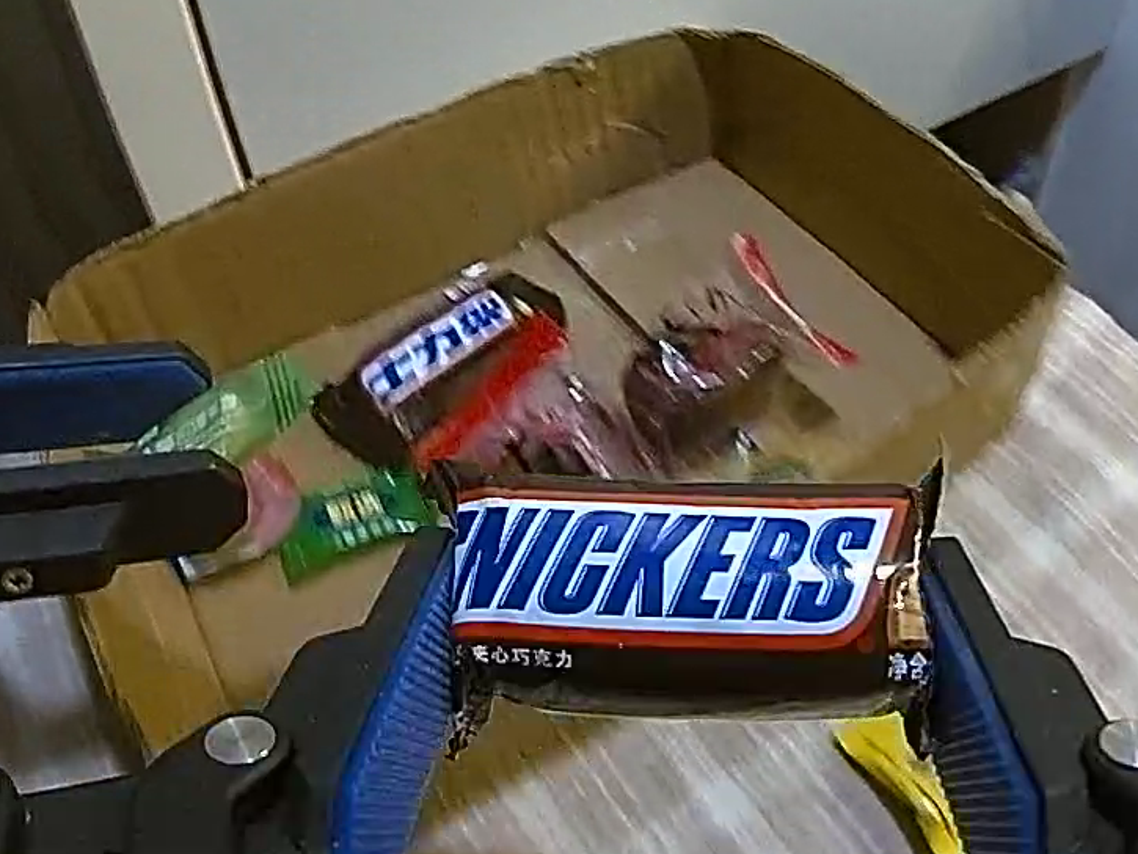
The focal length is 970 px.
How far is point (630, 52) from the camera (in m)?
0.33
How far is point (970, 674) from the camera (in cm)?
8.9
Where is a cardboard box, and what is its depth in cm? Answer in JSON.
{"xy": [672, 142], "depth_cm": 36.0}
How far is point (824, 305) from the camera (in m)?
0.32
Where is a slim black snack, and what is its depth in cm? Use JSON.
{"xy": [594, 595], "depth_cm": 10.5}
